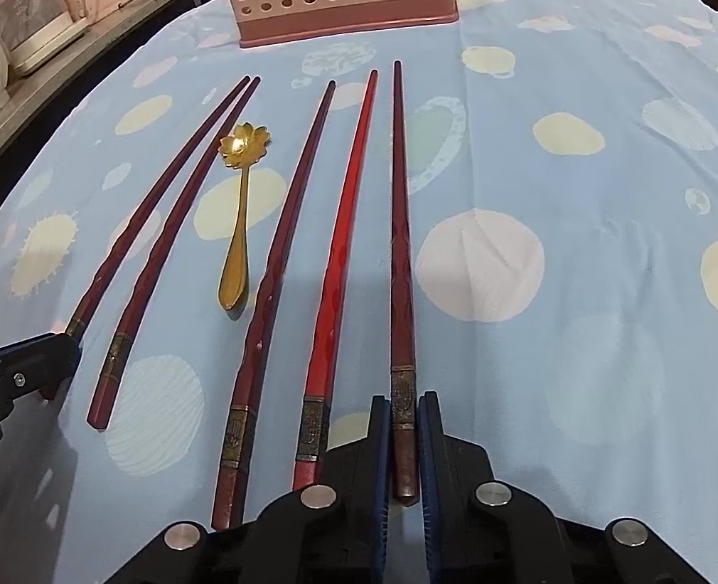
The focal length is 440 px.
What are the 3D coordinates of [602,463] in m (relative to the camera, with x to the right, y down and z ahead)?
(0.066, 0.047, 0.101)

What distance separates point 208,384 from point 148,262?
0.253ft

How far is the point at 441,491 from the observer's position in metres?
0.079

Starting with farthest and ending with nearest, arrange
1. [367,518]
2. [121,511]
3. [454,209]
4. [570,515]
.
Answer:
1. [454,209]
2. [121,511]
3. [570,515]
4. [367,518]

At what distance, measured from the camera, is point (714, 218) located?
0.446 ft

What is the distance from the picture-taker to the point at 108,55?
17.93 inches

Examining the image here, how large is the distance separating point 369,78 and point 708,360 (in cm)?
22.7

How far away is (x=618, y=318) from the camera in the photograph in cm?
12.5

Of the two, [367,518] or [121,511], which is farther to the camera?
[121,511]

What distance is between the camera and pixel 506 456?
0.110 metres

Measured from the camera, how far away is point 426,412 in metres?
0.109

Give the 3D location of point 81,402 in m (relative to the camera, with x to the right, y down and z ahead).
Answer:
(-0.117, 0.044, 0.153)

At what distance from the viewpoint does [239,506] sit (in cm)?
11.6

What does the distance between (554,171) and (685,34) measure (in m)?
0.249

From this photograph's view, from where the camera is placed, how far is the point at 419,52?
9.93 inches

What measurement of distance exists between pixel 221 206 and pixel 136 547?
0.492 ft

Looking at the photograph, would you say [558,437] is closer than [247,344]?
Yes

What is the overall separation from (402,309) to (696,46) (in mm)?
319

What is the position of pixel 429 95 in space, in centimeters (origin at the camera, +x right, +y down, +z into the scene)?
(3.6, -10.5, 21.7)

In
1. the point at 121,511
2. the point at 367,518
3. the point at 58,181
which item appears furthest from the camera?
the point at 58,181

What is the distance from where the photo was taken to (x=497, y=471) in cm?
10.8

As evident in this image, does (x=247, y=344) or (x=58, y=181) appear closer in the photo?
(x=247, y=344)

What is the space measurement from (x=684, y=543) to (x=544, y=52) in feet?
0.879
